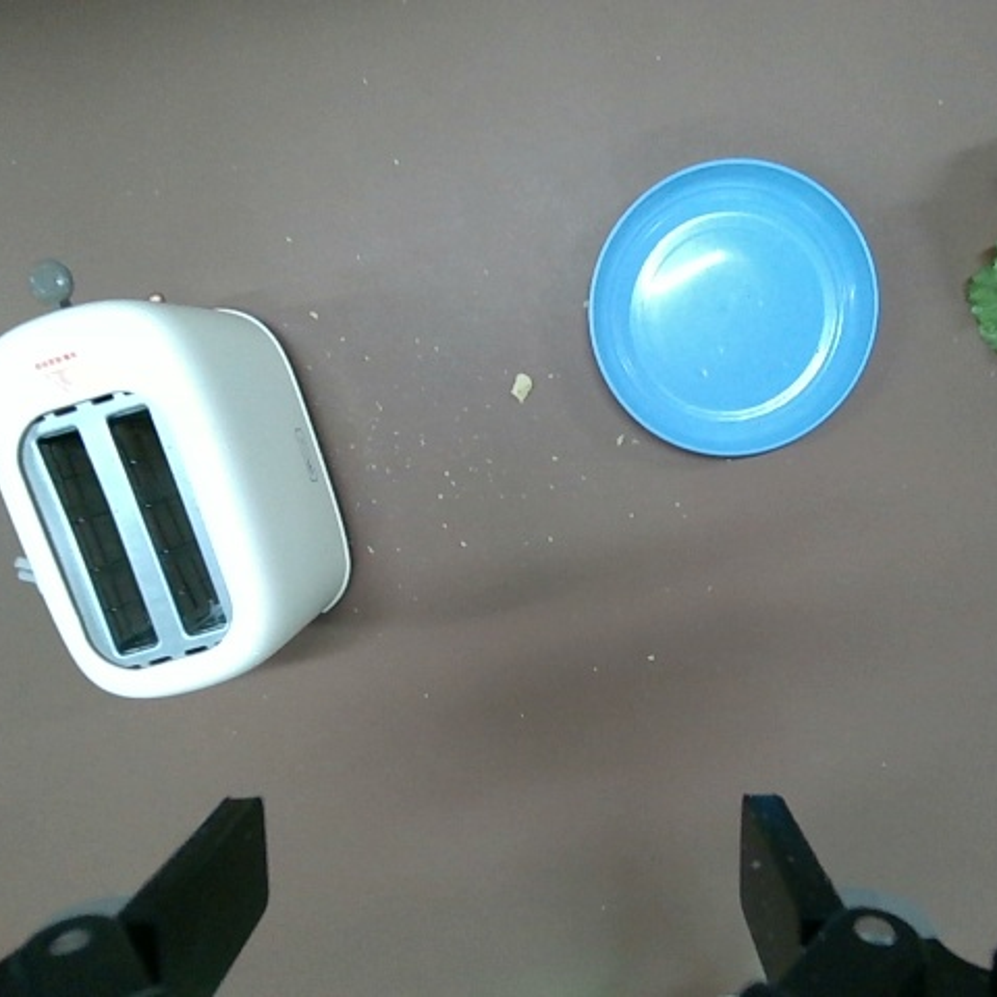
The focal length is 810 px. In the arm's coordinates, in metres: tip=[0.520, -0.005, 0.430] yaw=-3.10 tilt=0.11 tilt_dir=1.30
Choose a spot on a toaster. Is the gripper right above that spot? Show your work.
Toaster: at (146, 426)
Spot straight below the gripper: (562, 480)
Error right in the picture ~ -0.236 m
Error up in the picture ~ 0.055 m
Picture right, in the arm's axes = (cos(yaw), sin(yaw)) = (cos(-3.10), sin(-3.10)) = (-0.999, -0.042)
Picture up, in the arm's axes = (-sin(yaw), cos(yaw)) = (0.042, -0.999)
Move = error right * picture right + error up * picture up = -0.236 * (-0.999, -0.042) + 0.055 * (0.042, -0.999) = (0.238, -0.045) m
Target = tip + move = (0.520, -0.005) + (0.238, -0.045) = (0.758, -0.050) m
Length of the move = sqrt(0.238**2 + (-0.045)**2) = 0.242 m
Lined up (within 0.02 m)? 0.242 >= 0.02, so no
